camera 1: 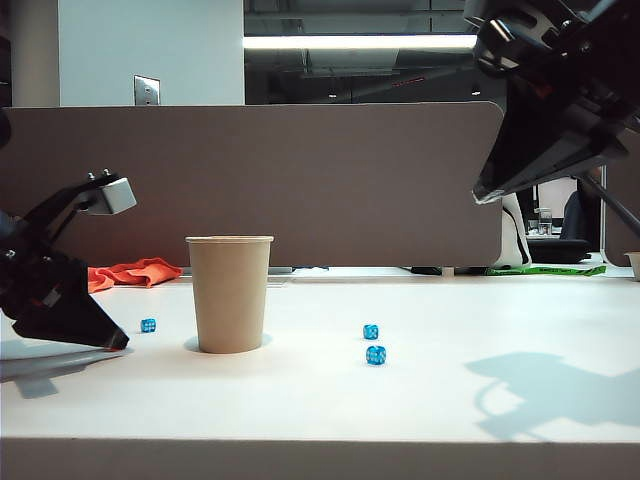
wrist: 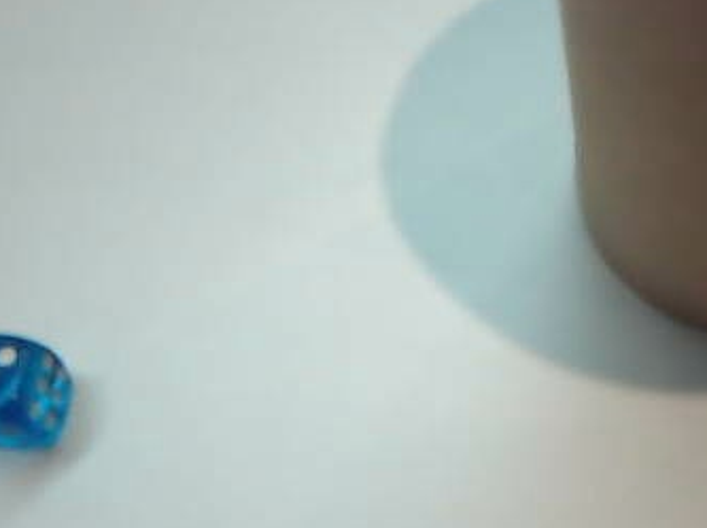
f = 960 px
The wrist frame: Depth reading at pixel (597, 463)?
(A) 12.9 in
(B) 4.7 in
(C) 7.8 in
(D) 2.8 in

B

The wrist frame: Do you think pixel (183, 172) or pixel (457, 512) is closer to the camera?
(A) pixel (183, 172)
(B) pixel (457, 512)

B

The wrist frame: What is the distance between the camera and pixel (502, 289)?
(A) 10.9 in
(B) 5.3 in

B

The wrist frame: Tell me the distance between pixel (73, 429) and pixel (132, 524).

0.6 in

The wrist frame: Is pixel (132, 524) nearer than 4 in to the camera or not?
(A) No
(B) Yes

A

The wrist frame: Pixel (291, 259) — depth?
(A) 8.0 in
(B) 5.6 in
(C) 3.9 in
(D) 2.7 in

B

